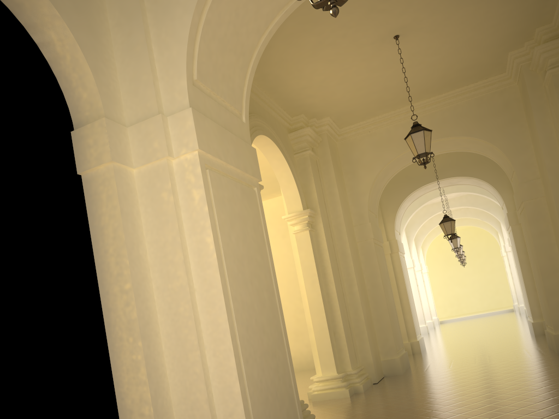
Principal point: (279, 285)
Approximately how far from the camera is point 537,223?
435 inches

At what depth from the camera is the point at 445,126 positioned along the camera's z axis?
1184 cm

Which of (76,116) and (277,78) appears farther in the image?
(277,78)

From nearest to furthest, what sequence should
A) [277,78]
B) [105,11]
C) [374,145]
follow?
[105,11] → [277,78] → [374,145]

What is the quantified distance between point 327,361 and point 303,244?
2.73 m

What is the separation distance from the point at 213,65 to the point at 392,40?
5.16 m

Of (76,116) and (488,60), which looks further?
(488,60)

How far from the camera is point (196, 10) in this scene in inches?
185

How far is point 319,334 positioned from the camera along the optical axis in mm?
10819

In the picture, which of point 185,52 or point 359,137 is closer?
point 185,52

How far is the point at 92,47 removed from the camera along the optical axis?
15.2 feet

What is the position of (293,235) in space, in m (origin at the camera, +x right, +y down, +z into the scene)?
(0.35, -1.19, 11.45)

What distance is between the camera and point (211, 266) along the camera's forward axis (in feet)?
15.0

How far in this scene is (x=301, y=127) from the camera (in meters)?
11.5

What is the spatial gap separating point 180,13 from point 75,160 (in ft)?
5.87

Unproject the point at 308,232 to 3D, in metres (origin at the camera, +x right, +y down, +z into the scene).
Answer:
(0.67, -1.23, 10.94)

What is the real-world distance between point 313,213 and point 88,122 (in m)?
6.89

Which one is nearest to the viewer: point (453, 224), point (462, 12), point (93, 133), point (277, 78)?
point (93, 133)

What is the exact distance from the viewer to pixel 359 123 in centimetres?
1246

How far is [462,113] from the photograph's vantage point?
11694mm

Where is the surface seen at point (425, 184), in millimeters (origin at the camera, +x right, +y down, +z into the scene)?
(4992, -3475, 16343)

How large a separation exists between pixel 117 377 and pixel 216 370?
92 cm

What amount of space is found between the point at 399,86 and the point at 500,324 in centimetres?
1491
